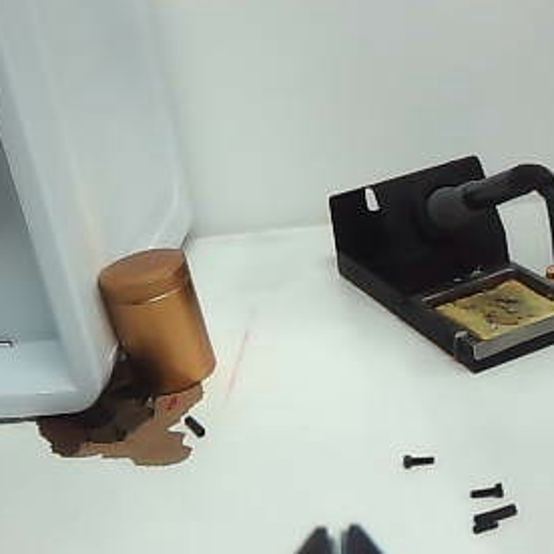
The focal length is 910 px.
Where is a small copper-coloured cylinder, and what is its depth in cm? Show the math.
Position in the image: (159, 320)
Edge pixels: (136, 254), (177, 392)
Size in pixels = sqrt((177 - 136)^2 + (392 - 254)^2) = 144 px
Physical size ≈ 7.7 cm
Distance from the camera = focal length * physical size / size in pixels = 910 * 7.7 / 144 = 48.7 cm
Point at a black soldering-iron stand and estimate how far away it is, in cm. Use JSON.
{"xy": [460, 261], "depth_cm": 53.5}
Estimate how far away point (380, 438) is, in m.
0.42
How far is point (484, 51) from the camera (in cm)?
61.8
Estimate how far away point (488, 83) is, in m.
0.63
